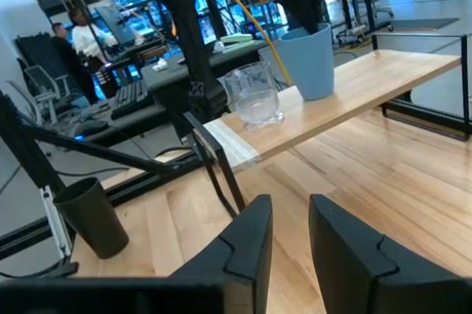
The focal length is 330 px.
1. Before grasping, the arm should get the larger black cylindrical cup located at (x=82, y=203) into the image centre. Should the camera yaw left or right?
left
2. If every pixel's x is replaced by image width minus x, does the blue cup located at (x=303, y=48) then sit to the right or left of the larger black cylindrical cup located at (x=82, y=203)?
left
